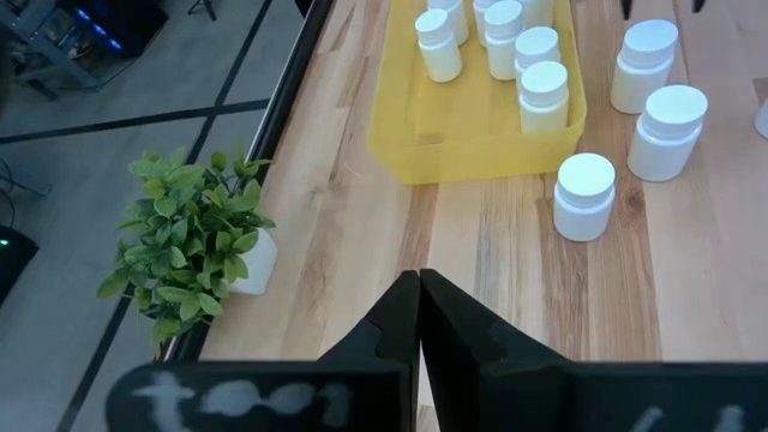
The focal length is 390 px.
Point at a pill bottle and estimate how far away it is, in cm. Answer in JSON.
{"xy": [585, 190], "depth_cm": 26.0}
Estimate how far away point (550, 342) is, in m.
0.288
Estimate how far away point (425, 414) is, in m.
0.296
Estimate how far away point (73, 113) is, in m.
2.809
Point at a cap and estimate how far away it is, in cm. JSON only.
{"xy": [510, 17], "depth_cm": 36.0}
